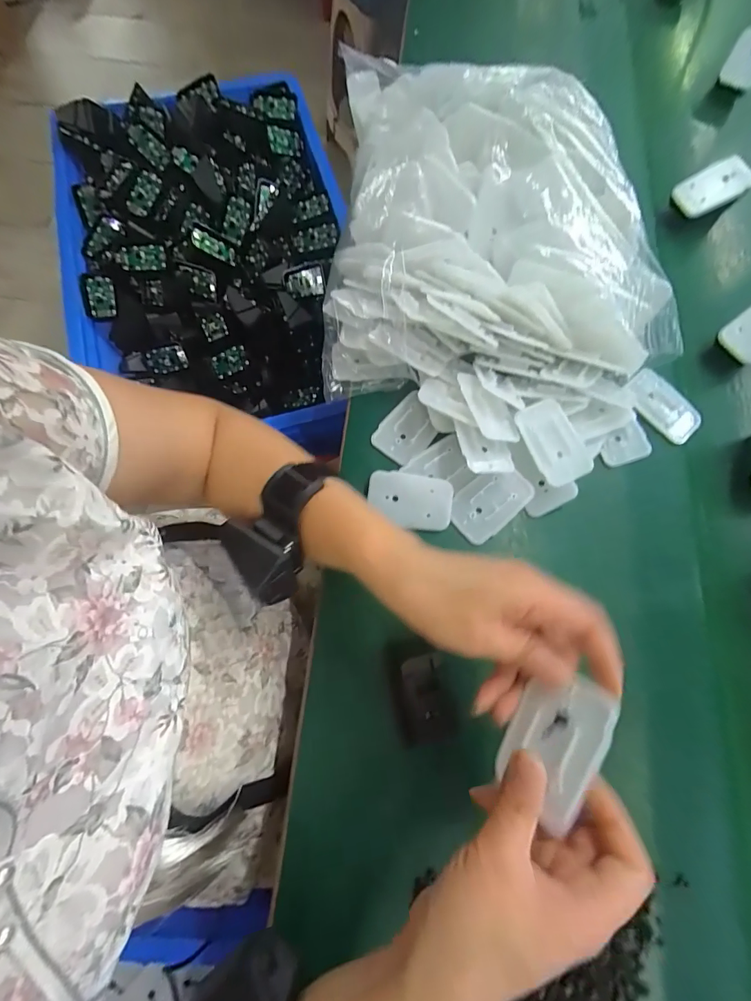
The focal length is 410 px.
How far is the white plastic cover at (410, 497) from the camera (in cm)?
33.9
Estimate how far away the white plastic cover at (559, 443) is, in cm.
33.0
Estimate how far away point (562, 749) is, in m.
0.210
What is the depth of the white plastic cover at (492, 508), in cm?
33.6
